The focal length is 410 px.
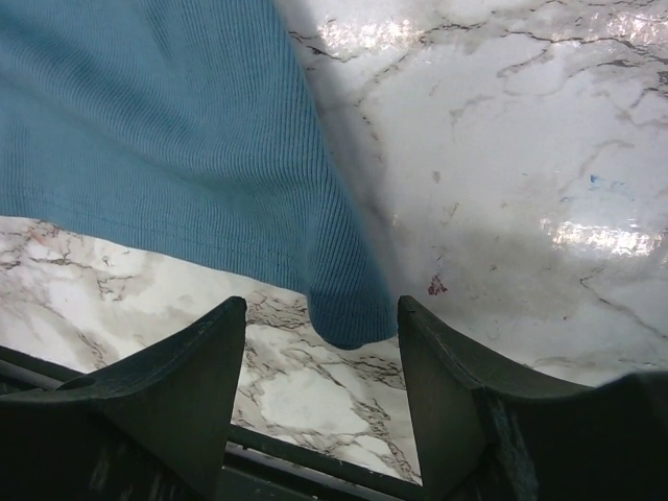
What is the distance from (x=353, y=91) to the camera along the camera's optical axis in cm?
14.5

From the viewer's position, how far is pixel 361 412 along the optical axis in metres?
0.195

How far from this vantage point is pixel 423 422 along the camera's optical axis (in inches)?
4.14

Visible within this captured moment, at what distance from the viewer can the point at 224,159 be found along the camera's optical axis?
149 mm

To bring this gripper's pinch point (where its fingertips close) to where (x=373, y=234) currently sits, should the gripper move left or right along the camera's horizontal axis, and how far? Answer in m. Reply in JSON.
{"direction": "right", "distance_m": 0.020}

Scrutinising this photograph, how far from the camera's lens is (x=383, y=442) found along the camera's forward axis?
0.647 feet

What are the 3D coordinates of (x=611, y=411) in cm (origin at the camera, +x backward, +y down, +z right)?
(-3.8, 1.5, 2.6)

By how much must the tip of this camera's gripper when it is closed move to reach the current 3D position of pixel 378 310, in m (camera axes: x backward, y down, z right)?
(-0.005, 0.002, 0.022)

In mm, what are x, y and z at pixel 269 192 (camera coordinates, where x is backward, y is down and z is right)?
(-152, -22, -25)

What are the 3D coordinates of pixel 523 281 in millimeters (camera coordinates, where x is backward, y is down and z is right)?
(-148, 10, 68)

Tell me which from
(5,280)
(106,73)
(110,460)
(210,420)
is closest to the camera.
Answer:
(110,460)

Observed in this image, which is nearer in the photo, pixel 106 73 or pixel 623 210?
pixel 623 210

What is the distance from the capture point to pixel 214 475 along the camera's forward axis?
0.110 m

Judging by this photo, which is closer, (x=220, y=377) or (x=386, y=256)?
(x=220, y=377)

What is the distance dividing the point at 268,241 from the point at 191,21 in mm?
85

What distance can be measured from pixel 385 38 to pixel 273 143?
0.051 meters

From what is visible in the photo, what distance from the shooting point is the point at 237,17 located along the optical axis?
13.5cm

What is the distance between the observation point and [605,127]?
124 mm

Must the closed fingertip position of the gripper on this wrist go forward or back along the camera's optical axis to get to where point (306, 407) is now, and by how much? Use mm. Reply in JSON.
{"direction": "forward", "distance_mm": 57}

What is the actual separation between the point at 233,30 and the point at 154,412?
0.122m

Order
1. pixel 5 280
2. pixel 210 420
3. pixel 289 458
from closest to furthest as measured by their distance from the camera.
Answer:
pixel 210 420
pixel 289 458
pixel 5 280

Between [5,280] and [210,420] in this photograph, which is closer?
[210,420]

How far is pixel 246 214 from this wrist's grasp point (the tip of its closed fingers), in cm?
5.1

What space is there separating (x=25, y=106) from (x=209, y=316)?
161mm

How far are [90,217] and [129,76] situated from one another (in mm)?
78

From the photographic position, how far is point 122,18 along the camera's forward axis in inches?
6.32

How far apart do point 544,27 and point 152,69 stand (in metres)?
0.140
